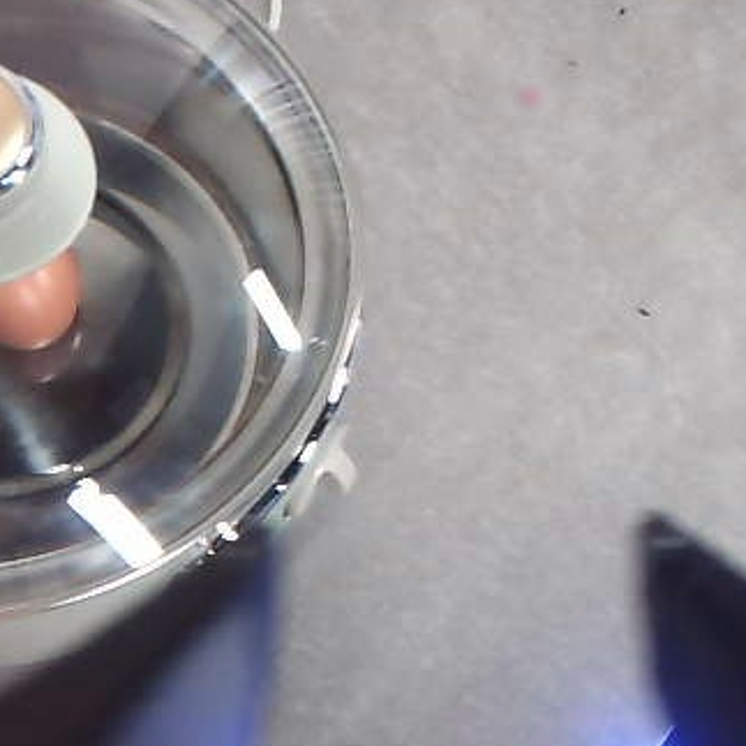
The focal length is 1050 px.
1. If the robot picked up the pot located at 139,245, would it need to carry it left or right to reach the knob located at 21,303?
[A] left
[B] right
A
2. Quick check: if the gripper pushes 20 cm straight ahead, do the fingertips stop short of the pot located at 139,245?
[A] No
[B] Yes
B
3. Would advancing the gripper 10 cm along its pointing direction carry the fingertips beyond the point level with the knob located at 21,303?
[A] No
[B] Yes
A
